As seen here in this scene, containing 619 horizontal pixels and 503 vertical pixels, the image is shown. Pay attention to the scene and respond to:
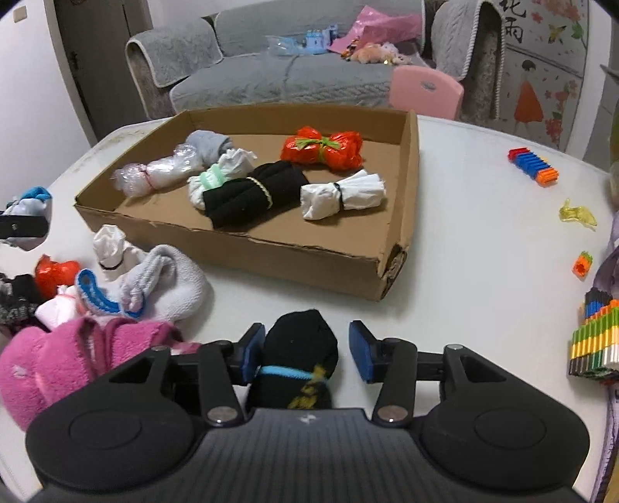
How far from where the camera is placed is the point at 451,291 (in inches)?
7.03

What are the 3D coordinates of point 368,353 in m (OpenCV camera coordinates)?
(0.022, 0.033, 0.101)

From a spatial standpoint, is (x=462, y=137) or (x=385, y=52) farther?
(x=385, y=52)

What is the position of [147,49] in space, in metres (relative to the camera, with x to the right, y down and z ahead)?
(-0.715, -0.961, 0.866)

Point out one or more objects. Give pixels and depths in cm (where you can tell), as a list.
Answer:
- black sock roll (297, 359): 11.4 cm
- cardboard box (239, 252): 17.4 cm
- pink fleece (58, 359)

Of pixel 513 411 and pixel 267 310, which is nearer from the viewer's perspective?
pixel 513 411

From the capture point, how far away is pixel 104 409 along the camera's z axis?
0.047 meters

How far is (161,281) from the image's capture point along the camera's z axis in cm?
16.8

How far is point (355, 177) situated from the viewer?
8.64 inches

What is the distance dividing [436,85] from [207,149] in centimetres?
65.0

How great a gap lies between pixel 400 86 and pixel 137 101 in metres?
1.958

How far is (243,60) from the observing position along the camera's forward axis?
1169 mm

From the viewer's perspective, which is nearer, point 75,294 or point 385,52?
point 75,294

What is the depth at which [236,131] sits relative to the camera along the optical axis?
1.182 feet

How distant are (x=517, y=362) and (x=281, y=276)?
164mm

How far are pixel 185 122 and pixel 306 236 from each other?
0.946ft

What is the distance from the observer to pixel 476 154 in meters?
0.294

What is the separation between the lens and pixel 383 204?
0.773ft
